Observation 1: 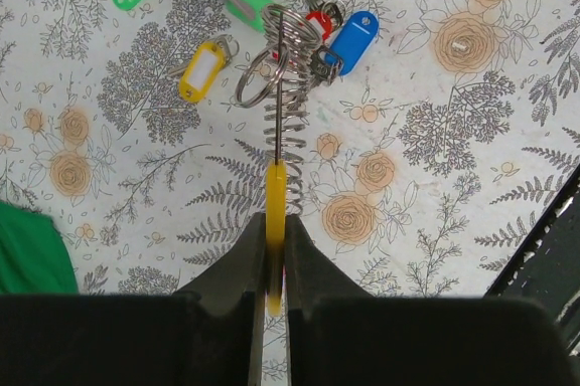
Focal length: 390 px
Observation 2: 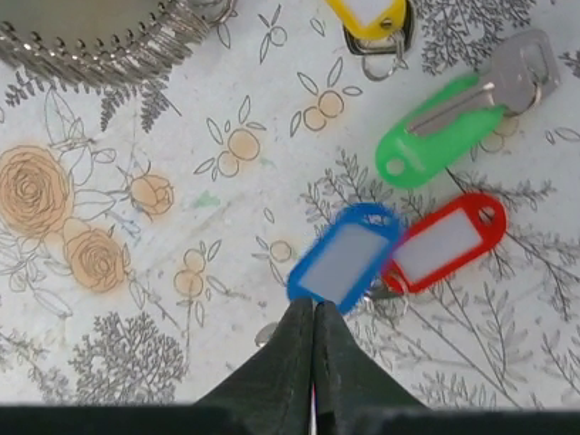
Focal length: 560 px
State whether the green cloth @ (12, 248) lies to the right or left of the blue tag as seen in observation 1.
left
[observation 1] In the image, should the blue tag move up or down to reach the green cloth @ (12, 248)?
down
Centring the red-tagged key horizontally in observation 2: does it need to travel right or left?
left
